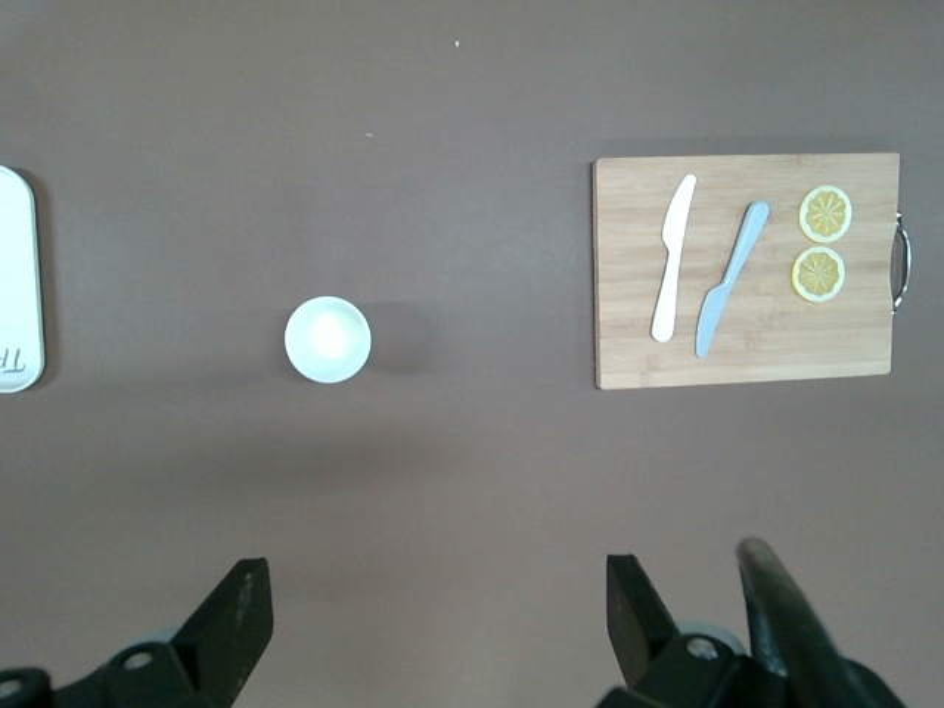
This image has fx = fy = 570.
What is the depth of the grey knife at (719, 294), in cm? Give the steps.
Real size ≈ 16.6 cm
Edge pixels: (696, 348), (761, 201)
Apparent size = √((761 - 696)² + (348 - 201)²) = 161 px
Distance = focal length × real size / apparent size = 570 × 16.6 / 161 = 58.8 cm
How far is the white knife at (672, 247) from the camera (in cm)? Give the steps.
Real size ≈ 16.8 cm
Edge pixels: (659, 341), (683, 179)
Apparent size = √((683 - 659)² + (341 - 179)²) = 164 px
Distance = focal length × real size / apparent size = 570 × 16.8 / 164 = 58.4 cm
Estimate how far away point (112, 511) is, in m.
0.59
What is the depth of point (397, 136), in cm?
57.2
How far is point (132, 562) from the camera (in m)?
0.60
